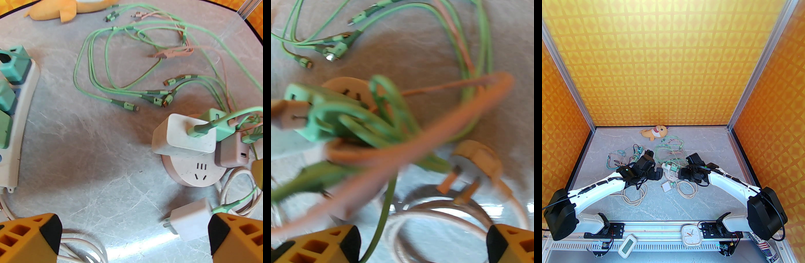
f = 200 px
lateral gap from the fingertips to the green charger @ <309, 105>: 55 millimetres left
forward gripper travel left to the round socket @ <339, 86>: 80 millimetres
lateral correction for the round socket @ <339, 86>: 62 millimetres left
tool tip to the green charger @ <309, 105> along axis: 23 millimetres
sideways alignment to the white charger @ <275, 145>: 94 millimetres left
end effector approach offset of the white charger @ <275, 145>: 27 millimetres
